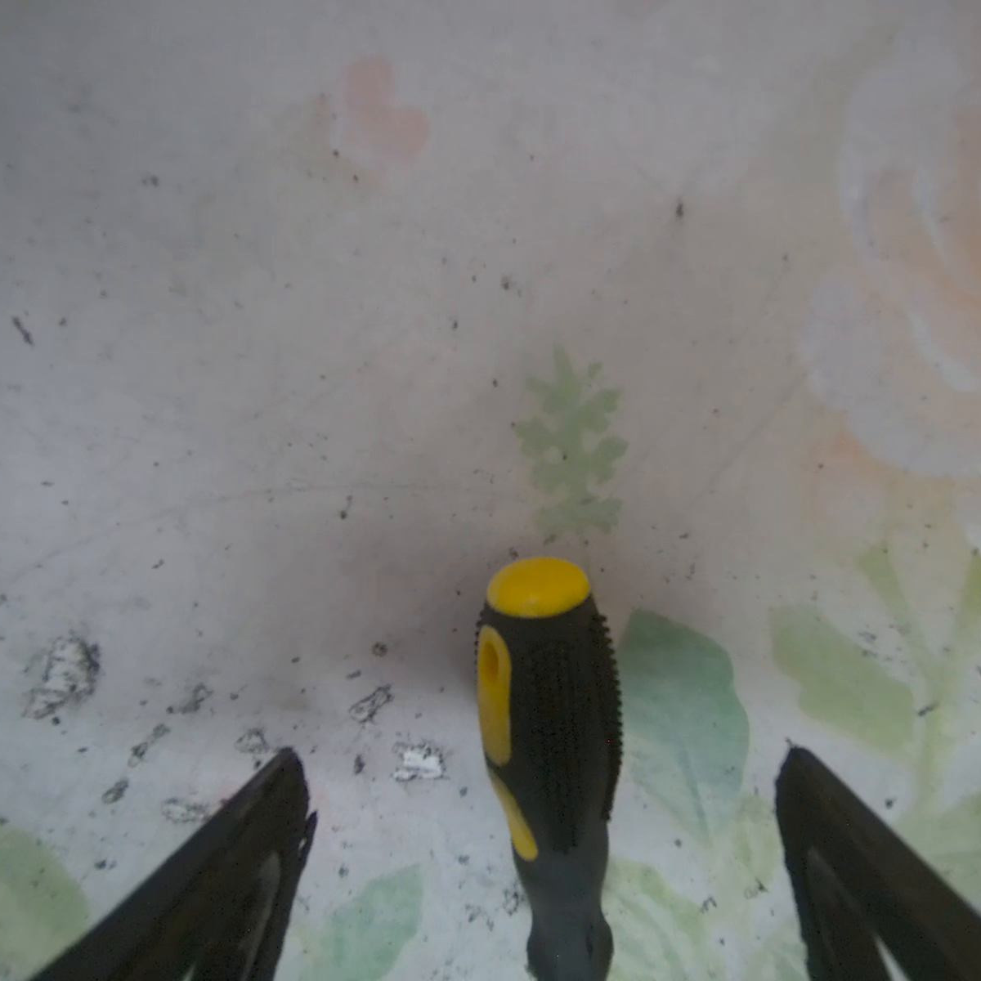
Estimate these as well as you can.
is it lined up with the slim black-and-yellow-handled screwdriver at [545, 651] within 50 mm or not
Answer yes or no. Yes.
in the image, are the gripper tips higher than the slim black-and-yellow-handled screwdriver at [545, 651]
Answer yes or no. No.
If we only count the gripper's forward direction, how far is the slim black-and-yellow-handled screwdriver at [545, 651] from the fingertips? 0.007 m.
